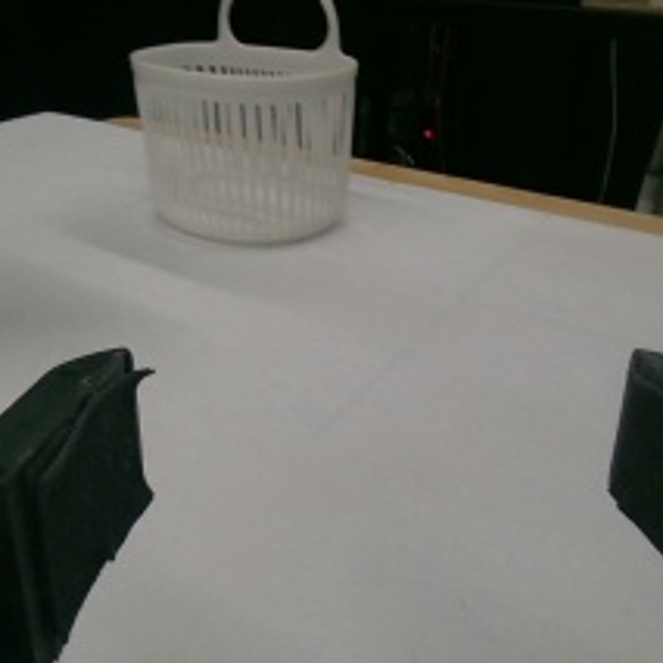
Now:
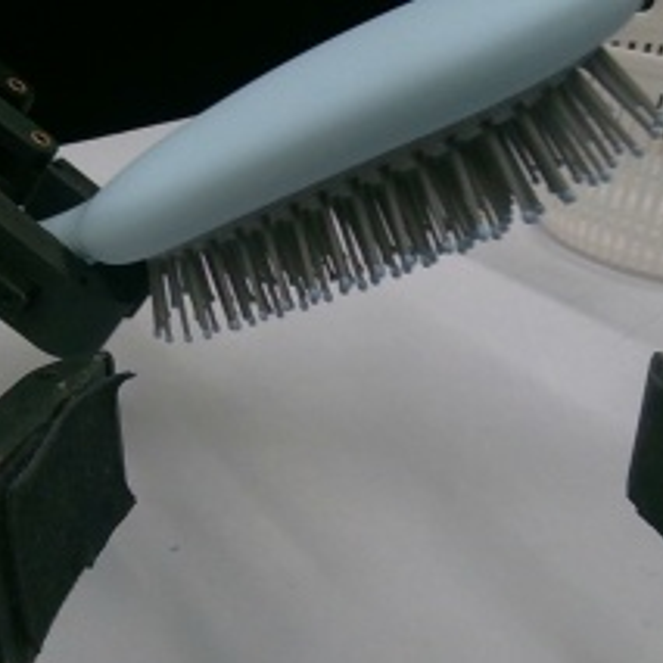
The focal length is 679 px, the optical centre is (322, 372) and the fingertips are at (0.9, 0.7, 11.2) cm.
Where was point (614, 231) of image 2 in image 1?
[207, 211]
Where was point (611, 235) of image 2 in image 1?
[205, 214]
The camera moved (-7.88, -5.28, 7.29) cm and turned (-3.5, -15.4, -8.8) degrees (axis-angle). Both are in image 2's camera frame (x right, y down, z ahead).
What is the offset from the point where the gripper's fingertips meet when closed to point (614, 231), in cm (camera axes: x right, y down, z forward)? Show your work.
Match in image 1: (207, 211)
Lens distortion: small
With the camera's turn undone = (207, 211) rotated by (3.5, 15.4, 8.8) degrees = (419, 165)
Parallax in x = 419 - 614 = -195 px
Pixels from centre = 419 - 322 = 97 px
Depth = (focal length × move right - pixels from centre × move ahead) / parallax = (679 × (-7.88) - 97 × 7.29) / (-195) = (-5350.52 - 707.13) / (-195) = -6057.65 / (-195) = 31.1 cm
Right of the camera = (x - centre x) × depth / focal length = (614 - 322) × 31.1 / 679 = 13.4 cm
Down from the camera = (y - centre y) × depth / focal length = (231 - 372) × 31.1 / 679 = -6.5 cm
From the fingertips = (right, down, depth) - fingertips = (13.4, -6.5, 31.1) - (0.9, 0.7, 11.2) = (12.5, -7.2, 19.9) cm
Between the fingers? no
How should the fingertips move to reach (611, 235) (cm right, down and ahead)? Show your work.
Match in image 1: (205, 214)
Lens distortion: small
With the camera's turn undone = (205, 214) rotated by (3.5, 15.4, 8.8) degrees = (417, 168)
Parallax in x = 417 - 611 = -194 px
Pixels from centre = 417 - 322 = 95 px
Depth = (focal length × move right - pixels from centre × move ahead) / parallax = (679 × (-7.88) - 95 × 7.29) / (-194) = (-5350.52 - 692.55) / (-194) = -6043.07 / (-194) = 31.1 cm
Right of the camera = (x - centre x) × depth / focal length = (611 - 322) × 31.1 / 679 = 13.2 cm
Down from the camera = (y - centre y) × depth / focal length = (235 - 372) × 31.1 / 679 = -6.3 cm
From the fingertips = (right, down, depth) - fingertips = (13.2, -6.3, 31.1) - (0.9, 0.7, 11.2) = (12.3, -7.0, 19.9) cm
Between the fingers? no
